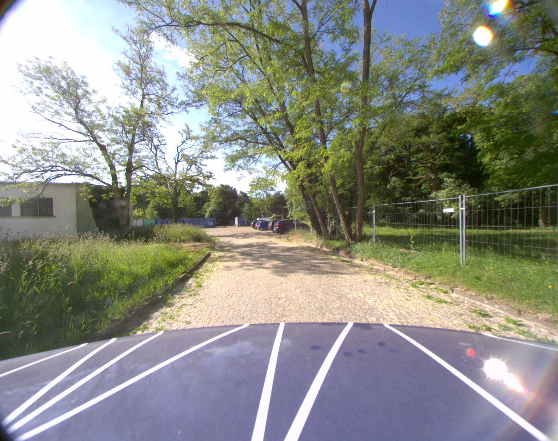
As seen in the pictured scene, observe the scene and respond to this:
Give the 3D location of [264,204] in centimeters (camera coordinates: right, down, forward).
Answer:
(-483, -526, 6683)

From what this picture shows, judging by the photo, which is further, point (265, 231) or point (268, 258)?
point (265, 231)

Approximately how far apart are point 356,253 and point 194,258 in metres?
6.75

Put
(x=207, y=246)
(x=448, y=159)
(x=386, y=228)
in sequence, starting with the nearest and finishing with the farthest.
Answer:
(x=207, y=246), (x=386, y=228), (x=448, y=159)

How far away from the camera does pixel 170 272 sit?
6391 mm

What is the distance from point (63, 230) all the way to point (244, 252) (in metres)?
14.5

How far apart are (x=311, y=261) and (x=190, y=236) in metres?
12.0

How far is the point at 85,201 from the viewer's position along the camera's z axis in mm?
16371

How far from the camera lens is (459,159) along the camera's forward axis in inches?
996

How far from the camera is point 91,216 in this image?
17.0 metres

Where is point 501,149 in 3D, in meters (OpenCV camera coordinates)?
(8.16, -2.59, 7.26)

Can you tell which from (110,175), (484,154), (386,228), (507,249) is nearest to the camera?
(484,154)

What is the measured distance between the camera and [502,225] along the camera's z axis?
19907 millimetres

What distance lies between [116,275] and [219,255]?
6240mm

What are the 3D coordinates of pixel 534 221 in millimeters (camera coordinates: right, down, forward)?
(25470, 83, 19623)

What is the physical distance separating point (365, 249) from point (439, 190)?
76.1 feet

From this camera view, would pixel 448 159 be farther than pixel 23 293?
Yes

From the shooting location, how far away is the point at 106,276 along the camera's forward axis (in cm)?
446

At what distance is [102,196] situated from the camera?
15.3 meters

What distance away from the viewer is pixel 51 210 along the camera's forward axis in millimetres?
14982

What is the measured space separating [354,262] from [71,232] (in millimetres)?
19727

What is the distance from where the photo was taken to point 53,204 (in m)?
14.9

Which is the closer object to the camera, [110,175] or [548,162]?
[548,162]
